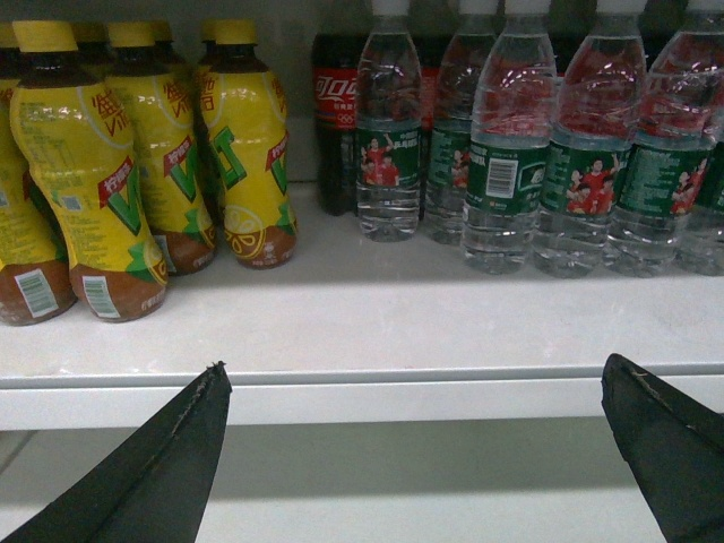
greater camera distance (the point at x=595, y=84, the point at x=191, y=525): The point at x=595, y=84
d(the point at x=570, y=381, the point at x=589, y=48): 23.9 centimetres
which farther the point at x=491, y=44 or the point at x=190, y=387: The point at x=491, y=44
d(the point at x=595, y=84, the point at x=108, y=42): 39.5 centimetres
nearer of the point at x=108, y=42 and the point at x=589, y=48: The point at x=589, y=48
the point at x=570, y=381 distance from lens: 30.0 centimetres
